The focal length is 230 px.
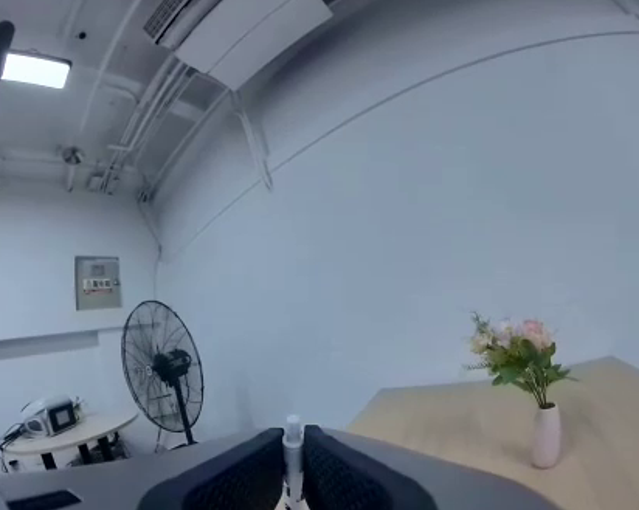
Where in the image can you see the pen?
[293,492]

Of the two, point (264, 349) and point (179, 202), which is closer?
point (264, 349)

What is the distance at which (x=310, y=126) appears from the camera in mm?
1434

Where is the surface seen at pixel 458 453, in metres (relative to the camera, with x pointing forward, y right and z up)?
(0.374, 0.335, -0.425)

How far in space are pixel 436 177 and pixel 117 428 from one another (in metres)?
2.089

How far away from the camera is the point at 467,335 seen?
33.26 inches

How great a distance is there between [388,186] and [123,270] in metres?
2.541

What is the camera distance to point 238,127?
6.045 ft

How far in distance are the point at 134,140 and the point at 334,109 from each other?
6.063ft

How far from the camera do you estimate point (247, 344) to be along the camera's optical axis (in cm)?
147.7

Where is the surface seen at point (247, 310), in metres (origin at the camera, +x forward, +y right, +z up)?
(1.508, -0.491, -0.371)

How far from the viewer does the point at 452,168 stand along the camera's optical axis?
3.237 feet

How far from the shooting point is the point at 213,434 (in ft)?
5.208

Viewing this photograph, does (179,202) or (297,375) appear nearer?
(297,375)

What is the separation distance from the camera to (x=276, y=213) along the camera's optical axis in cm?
148.0

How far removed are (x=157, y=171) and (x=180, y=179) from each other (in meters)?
0.387

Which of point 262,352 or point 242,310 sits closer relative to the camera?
point 262,352

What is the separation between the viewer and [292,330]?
129.8cm
